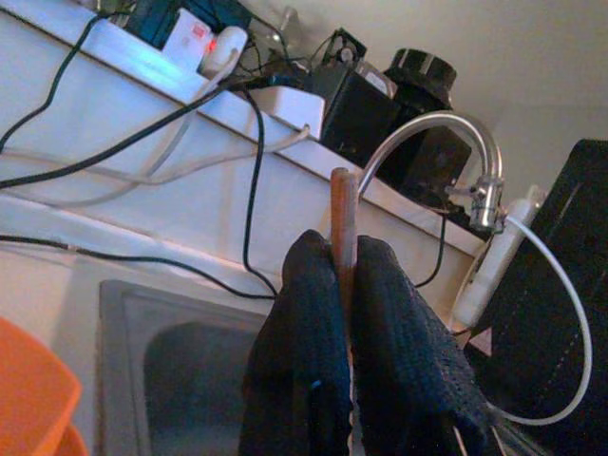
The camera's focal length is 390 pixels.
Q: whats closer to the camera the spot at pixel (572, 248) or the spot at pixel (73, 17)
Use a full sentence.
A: In the depth comparison of the spot at pixel (572, 248) and the spot at pixel (73, 17), the closer one is the spot at pixel (73, 17).
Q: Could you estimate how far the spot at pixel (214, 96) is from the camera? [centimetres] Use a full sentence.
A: From the lens, the spot at pixel (214, 96) is about 41.6 cm away.
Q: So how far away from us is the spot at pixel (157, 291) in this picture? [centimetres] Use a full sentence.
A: In this image, the depth of the spot at pixel (157, 291) is roughly 43.8 cm.
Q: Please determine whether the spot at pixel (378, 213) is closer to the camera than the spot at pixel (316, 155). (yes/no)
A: No
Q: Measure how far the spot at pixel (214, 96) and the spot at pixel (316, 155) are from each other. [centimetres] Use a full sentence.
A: A string stretched from the spot at pixel (214, 96) to the spot at pixel (316, 155) would measure 16.1 cm.
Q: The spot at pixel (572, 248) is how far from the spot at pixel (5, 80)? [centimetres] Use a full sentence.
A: A straight line from the spot at pixel (5, 80) to the spot at pixel (572, 248) would be 72.3 cm long.
